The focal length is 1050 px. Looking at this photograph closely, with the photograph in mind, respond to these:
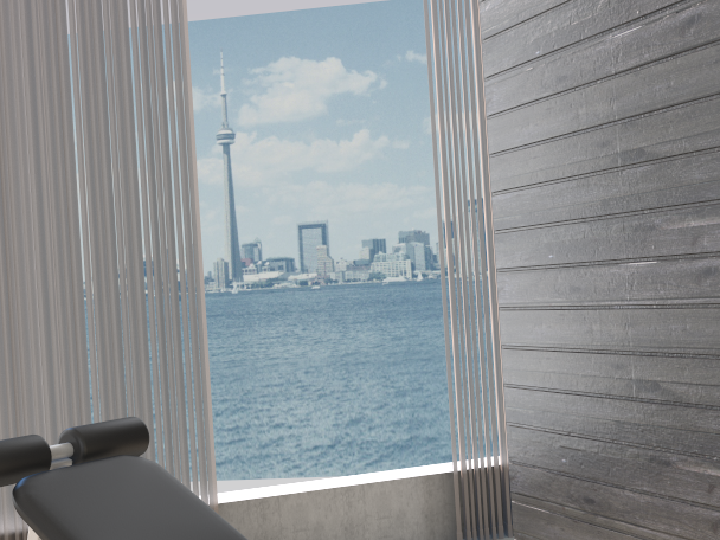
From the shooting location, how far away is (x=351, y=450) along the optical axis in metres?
32.8

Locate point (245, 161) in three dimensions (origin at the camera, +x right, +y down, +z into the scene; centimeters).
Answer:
(-363, -344, 3319)

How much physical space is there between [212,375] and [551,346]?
1203 inches

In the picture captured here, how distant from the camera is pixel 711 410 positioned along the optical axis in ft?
8.75

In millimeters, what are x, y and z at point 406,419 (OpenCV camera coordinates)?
(1433, 4643, 32672)

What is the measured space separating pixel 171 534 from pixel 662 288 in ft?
5.07

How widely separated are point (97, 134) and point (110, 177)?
0.15 metres

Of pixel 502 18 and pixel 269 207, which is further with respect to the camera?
pixel 269 207

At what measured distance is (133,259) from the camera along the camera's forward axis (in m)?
3.49

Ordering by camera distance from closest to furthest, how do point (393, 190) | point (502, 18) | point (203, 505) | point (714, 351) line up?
point (203, 505), point (714, 351), point (502, 18), point (393, 190)

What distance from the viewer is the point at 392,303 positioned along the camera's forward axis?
3275cm

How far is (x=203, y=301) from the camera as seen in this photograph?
11.7ft

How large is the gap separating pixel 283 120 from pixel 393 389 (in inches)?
359

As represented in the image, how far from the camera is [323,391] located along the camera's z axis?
1296 inches

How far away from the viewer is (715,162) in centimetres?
261

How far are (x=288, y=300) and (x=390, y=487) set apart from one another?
29225 mm

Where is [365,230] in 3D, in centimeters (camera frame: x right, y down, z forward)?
(15, -123, 3285)

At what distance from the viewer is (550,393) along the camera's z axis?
327 cm

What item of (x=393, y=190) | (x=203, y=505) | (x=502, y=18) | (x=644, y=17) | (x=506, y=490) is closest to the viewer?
(x=203, y=505)

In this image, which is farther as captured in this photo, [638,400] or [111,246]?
[111,246]

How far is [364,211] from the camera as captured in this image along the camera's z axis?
32855 mm

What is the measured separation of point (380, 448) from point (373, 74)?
38.2 ft

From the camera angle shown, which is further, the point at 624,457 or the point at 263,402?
the point at 263,402
